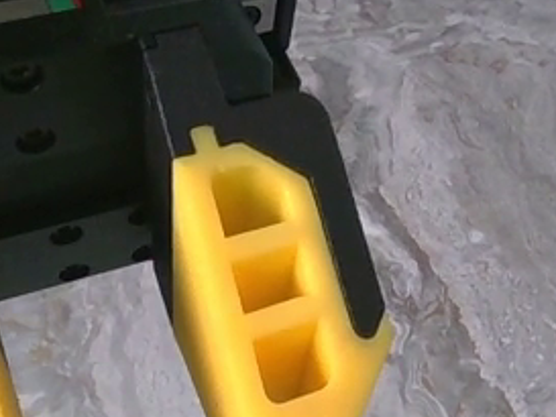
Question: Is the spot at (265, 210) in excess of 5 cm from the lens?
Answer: Yep.

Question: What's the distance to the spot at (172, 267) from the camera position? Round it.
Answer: I'd estimate 14 cm.

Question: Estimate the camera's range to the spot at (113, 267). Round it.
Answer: Somewhere near 17 cm.

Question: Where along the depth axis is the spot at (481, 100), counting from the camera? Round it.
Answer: Somewhere near 63 cm.

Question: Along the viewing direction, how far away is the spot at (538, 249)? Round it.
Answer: The depth is 53 cm.

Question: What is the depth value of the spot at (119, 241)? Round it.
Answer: Depth: 16 cm.

